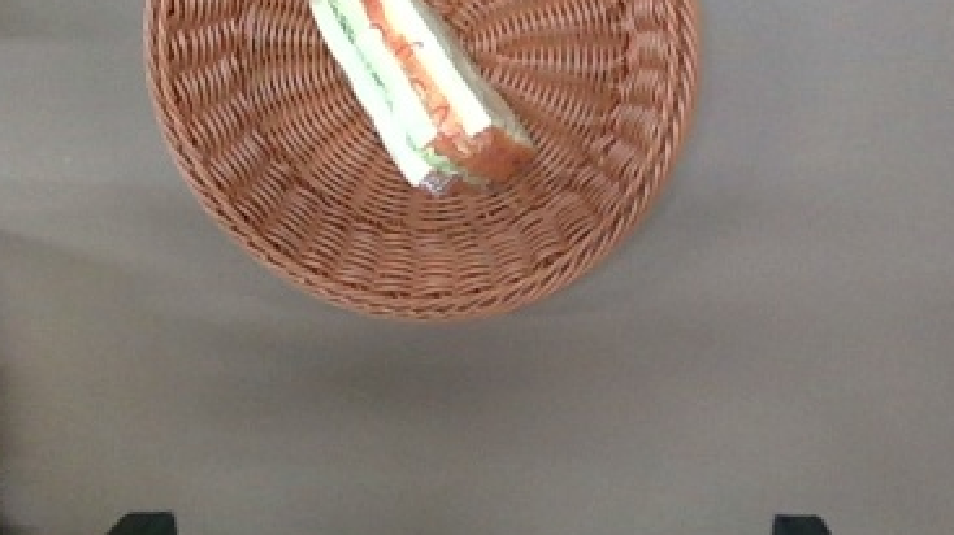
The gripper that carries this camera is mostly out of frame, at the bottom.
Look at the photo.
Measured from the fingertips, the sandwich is 324 millimetres away.
